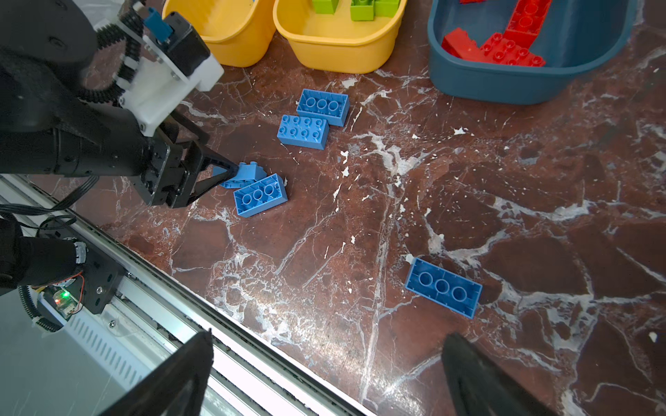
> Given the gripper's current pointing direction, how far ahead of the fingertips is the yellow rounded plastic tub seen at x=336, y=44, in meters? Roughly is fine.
Roughly 0.26 meters.
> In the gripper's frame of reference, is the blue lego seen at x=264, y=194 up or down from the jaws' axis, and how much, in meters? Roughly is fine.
In the end effector's frame, the vertical correction needed to align with the blue lego seen at x=264, y=194 is 0.03 meters down.
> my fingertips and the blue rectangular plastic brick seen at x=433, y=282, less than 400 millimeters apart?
yes
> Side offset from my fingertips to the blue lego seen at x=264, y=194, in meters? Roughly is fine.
My estimate is 0.07 meters left.
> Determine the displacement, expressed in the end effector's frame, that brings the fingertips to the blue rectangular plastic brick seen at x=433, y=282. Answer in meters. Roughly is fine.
Move the gripper 0.11 meters right, 0.08 meters down and 0.12 meters forward.
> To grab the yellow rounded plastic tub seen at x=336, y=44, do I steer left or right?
The yellow rounded plastic tub seen at x=336, y=44? right.
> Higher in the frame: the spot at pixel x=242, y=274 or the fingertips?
The spot at pixel x=242, y=274 is higher in the frame.
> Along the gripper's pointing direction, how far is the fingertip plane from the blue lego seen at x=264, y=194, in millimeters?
That'd be 220 millimeters.
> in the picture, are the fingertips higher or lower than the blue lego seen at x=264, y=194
In the picture, the fingertips appear lower than the blue lego seen at x=264, y=194.
